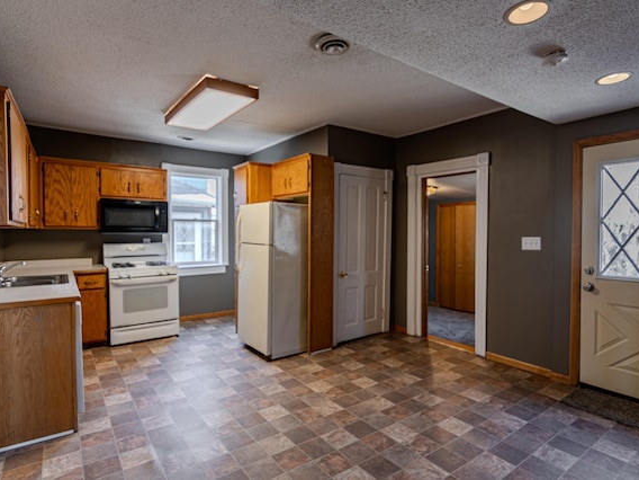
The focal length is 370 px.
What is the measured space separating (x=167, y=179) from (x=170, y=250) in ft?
3.41

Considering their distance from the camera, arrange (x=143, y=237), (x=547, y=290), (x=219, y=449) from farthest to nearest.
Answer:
(x=143, y=237)
(x=547, y=290)
(x=219, y=449)

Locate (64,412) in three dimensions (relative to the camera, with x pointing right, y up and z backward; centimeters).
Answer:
(-168, -114, -243)

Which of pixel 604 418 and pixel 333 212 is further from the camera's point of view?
pixel 333 212

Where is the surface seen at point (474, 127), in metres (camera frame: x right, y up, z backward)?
(1.67, 1.21, -3.96)

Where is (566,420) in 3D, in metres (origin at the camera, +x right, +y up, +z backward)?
(1.76, -1.29, -2.62)

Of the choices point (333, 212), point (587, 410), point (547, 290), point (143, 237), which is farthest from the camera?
point (143, 237)

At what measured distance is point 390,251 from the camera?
4813 millimetres

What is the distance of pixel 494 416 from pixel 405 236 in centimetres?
247

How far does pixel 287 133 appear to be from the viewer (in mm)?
4724

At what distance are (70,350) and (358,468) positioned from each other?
1989 millimetres

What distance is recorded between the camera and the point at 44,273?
13.0 ft

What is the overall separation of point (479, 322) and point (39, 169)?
5160mm

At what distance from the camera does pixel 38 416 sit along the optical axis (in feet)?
7.74

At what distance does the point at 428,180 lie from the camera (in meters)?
4.91

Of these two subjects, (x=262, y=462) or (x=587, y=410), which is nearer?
(x=262, y=462)

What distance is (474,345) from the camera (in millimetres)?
4193

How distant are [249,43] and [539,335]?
3504 mm

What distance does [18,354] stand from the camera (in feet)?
7.52

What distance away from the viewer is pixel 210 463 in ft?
7.07

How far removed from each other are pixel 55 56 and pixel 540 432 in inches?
169

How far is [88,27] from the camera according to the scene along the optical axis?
227cm

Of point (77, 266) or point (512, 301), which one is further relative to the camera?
point (77, 266)
